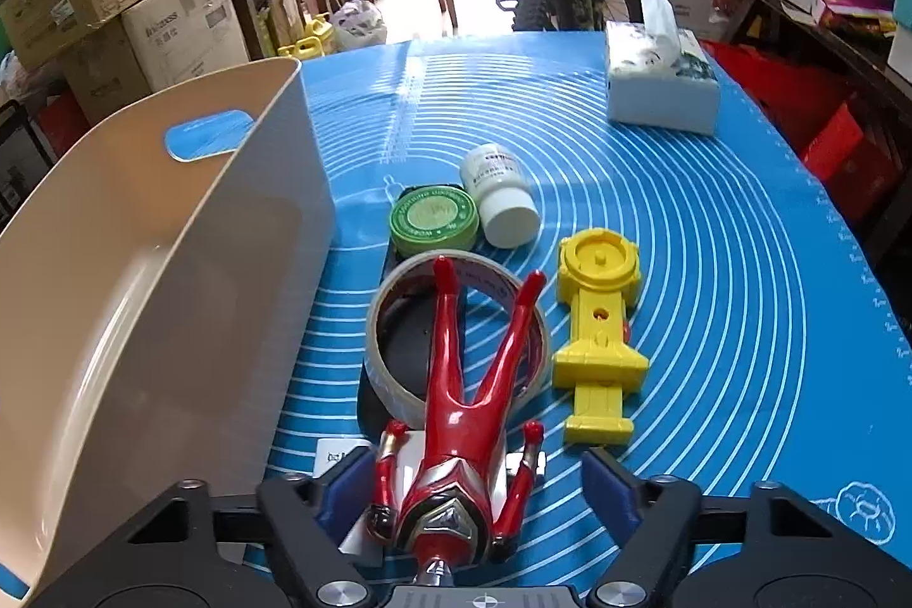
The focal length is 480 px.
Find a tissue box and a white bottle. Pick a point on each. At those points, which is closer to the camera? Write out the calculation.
Tissue box: at (647, 93), depth ≈ 31.7 cm
White bottle: at (492, 176), depth ≈ 25.9 cm
Compare the depths: 25.9 < 31.7
Answer: white bottle
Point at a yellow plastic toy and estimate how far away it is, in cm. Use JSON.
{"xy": [598, 261], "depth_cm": 23.6}
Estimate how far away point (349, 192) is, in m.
0.322
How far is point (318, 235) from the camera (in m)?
0.253
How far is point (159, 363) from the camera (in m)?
0.124
